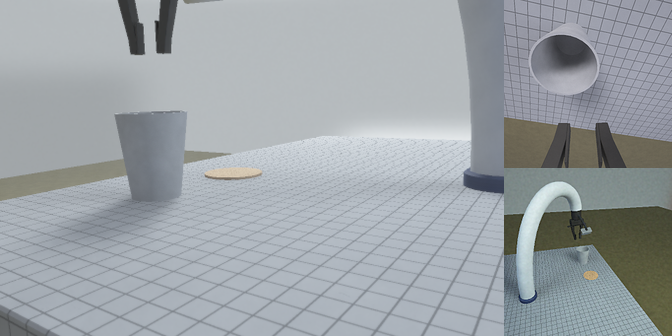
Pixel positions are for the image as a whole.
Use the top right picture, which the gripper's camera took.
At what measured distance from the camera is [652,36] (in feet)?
0.871

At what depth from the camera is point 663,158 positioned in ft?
6.247

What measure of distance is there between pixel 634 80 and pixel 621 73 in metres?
0.037

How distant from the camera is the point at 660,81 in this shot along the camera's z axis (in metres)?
0.327

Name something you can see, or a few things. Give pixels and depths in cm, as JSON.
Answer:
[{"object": "cup", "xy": [564, 60], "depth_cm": 26.1}]

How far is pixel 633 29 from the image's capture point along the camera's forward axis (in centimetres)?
25.8

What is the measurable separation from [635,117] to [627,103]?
60 millimetres

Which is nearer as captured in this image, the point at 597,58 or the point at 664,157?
the point at 597,58

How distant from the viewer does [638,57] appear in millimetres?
290

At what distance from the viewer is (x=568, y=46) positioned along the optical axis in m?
0.269

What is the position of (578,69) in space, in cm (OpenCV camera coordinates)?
(-1.6, -2.5, 23.8)

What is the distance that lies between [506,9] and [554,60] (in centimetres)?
12.1

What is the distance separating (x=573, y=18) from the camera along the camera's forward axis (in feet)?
0.797

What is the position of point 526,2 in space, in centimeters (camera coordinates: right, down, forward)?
(-10.4, -13.7, 22.6)

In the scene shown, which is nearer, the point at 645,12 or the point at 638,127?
the point at 645,12

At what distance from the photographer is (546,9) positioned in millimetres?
234

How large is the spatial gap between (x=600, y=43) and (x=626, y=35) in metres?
0.051
